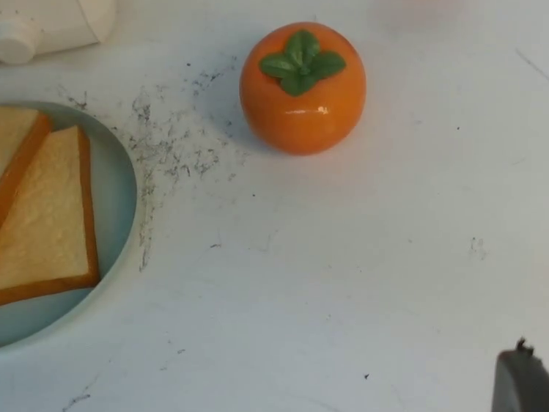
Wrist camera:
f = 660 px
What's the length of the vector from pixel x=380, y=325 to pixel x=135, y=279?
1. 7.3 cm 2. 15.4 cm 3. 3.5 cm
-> 2. 15.4 cm
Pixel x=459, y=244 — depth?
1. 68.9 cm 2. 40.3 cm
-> 2. 40.3 cm
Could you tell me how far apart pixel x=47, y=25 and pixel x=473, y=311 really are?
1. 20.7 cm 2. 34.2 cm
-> 2. 34.2 cm
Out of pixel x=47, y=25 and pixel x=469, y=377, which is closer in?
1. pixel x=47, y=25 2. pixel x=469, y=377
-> 2. pixel x=469, y=377
